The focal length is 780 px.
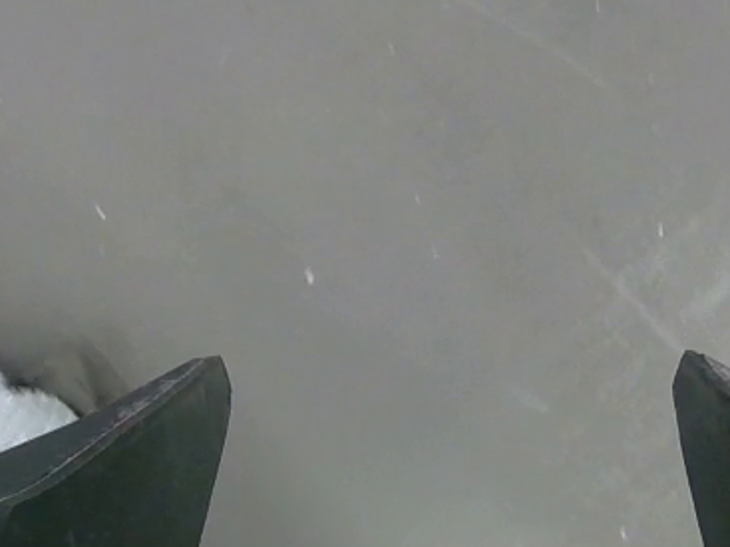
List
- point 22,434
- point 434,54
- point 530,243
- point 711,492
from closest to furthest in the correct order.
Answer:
1. point 711,492
2. point 22,434
3. point 530,243
4. point 434,54

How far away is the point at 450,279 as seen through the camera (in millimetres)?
366

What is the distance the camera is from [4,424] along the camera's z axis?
12.28 inches

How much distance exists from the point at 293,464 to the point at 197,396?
22.9 cm

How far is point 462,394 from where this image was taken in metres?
0.35

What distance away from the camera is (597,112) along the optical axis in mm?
376

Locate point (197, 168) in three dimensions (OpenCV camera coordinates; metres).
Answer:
(-0.081, -0.051, 0.388)

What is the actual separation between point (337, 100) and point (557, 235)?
0.419ft

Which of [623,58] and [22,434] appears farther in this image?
[623,58]

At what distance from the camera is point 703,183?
0.36 m

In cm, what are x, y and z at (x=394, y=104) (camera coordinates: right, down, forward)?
(1.5, -8.4, 38.6)

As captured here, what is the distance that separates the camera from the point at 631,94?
37.7 cm

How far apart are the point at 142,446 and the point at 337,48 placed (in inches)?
12.39

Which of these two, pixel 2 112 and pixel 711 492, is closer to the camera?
pixel 711 492

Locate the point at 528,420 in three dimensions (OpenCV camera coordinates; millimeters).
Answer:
(75, 67, 349)

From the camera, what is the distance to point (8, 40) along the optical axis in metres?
0.41

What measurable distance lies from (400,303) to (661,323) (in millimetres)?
123

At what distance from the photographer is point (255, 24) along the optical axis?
402 millimetres

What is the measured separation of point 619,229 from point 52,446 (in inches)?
12.21

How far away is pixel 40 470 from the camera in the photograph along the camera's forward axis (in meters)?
0.09

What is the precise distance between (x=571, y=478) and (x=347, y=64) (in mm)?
228

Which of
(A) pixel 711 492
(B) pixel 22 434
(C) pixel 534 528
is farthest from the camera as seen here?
(C) pixel 534 528

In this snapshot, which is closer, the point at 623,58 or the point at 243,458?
the point at 243,458
